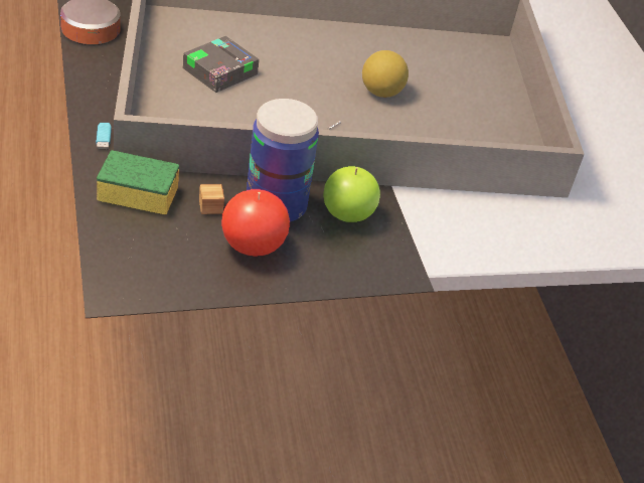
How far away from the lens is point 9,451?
173.2cm

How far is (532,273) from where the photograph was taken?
1.314 meters

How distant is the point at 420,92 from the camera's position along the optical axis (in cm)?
155.8

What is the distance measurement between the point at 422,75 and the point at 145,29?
1.373 ft

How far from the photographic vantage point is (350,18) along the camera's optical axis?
1.668 meters

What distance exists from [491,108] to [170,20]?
1.642 feet

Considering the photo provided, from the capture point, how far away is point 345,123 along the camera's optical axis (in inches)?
58.22

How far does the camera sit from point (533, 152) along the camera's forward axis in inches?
53.90

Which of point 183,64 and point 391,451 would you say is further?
point 391,451

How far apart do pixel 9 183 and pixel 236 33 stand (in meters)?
0.808

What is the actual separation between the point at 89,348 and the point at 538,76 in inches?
36.42

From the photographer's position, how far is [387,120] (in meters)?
1.497

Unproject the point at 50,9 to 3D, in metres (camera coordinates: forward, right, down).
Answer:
(2.687, -0.685, -0.586)

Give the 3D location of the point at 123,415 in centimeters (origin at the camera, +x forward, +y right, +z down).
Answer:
(181.2, -33.9, 29.6)

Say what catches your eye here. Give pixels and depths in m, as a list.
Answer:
- ball (384, 73): 1.488 m
- box (220, 63): 1.496 m
- can (91, 21): 1.524 m
- jar (284, 153): 1.232 m

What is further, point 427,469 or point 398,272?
point 427,469

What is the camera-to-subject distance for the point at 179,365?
6.253 feet

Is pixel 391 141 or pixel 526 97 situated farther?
pixel 526 97
